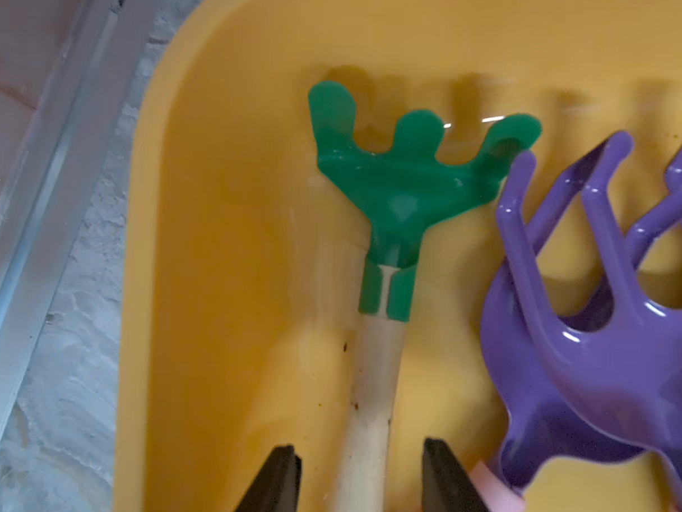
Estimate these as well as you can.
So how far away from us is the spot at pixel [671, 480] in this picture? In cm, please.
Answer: Roughly 11.1 cm from the viewpoint.
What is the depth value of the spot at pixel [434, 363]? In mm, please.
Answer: Roughly 140 mm from the viewpoint.
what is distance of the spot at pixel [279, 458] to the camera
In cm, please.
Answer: It's roughly 8.7 cm from the lens.
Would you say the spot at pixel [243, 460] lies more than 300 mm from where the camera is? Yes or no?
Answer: no
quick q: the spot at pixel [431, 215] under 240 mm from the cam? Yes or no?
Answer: yes
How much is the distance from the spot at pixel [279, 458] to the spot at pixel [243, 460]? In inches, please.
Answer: It comes to 1.9 in.
